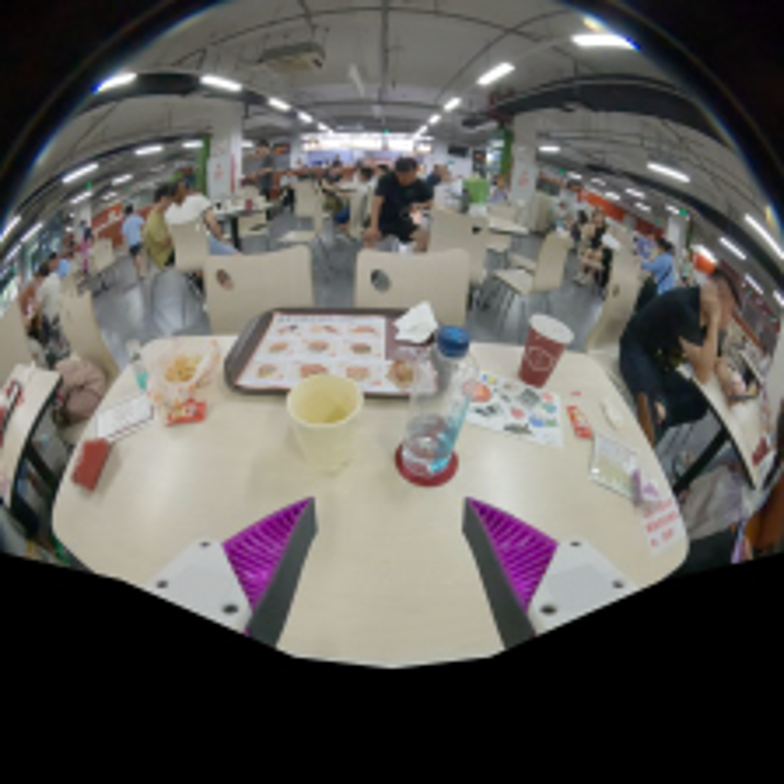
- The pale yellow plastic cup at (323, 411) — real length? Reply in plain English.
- Best guess, 4.6 in.
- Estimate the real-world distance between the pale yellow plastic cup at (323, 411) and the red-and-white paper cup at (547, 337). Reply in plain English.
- 15.7 in or so.
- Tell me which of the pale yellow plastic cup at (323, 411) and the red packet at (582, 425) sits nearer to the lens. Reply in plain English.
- The pale yellow plastic cup is nearer the lens.
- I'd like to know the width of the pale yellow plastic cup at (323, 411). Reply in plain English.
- My estimate is 2.8 in.
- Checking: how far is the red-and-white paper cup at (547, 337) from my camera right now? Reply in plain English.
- The depth is 19.4 in.
